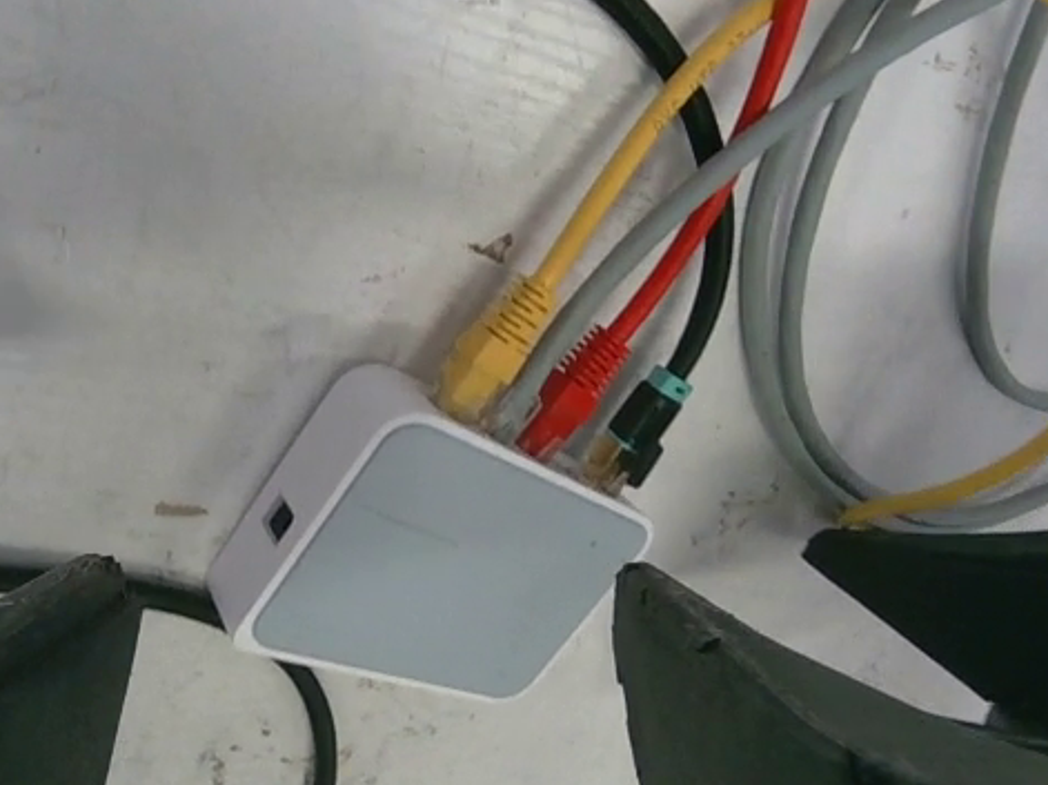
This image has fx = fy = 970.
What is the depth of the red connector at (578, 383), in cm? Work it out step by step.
True size ~ 3.5 cm
Endpoints: (532, 457), (610, 333)
Apparent size = sqrt((610 - 532)**2 + (457 - 333)**2) = 146 px
Depth = focal length * true size / apparent size = 970 * 3.5 / 146 = 23.3 cm
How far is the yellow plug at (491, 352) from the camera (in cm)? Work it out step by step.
True size ~ 3.6 cm
Endpoints: (443, 410), (548, 284)
Apparent size = sqrt((548 - 443)**2 + (410 - 284)**2) = 164 px
Depth = focal length * true size / apparent size = 970 * 3.6 / 164 = 21.3 cm
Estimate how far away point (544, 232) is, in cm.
22.3
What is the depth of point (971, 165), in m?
0.282
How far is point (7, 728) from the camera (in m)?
0.105
